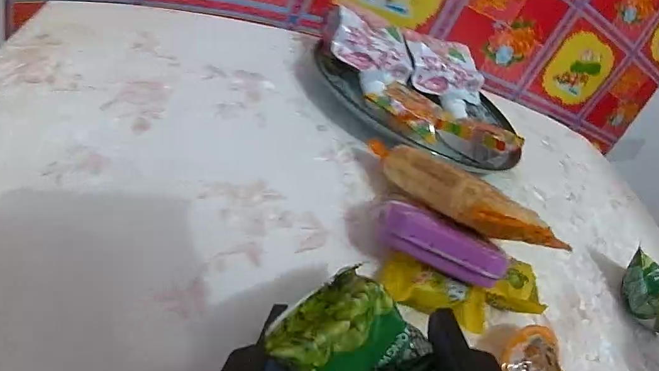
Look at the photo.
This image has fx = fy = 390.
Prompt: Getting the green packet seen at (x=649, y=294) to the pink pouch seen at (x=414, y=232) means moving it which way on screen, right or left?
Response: left

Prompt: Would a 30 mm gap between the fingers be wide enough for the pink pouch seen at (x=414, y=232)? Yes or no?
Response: Yes.

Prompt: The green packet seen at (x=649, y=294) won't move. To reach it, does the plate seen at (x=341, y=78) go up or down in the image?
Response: down

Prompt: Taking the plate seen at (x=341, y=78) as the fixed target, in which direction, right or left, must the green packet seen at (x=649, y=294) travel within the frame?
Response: left

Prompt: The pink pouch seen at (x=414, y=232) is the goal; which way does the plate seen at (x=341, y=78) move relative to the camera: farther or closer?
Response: closer

